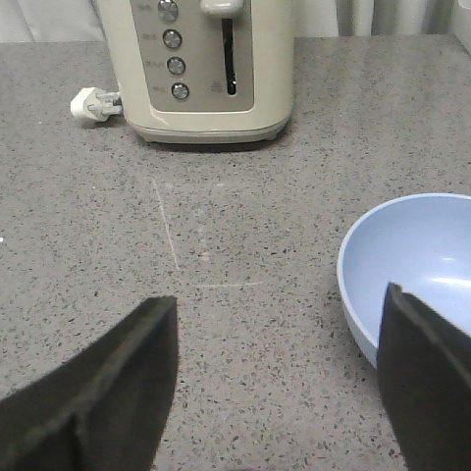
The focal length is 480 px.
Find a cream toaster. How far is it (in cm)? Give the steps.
Pixel: (204, 66)
Opposite edges: (115, 71), (291, 71)
Size in the image = 291 - 115 = 176 px
Real size ≈ 13.9 cm
Depth = focal length · real size / size in the image = 480 · 13.9 / 176 = 37.9 cm
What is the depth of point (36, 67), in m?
0.55
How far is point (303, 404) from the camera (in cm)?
25.5
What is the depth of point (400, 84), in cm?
51.5
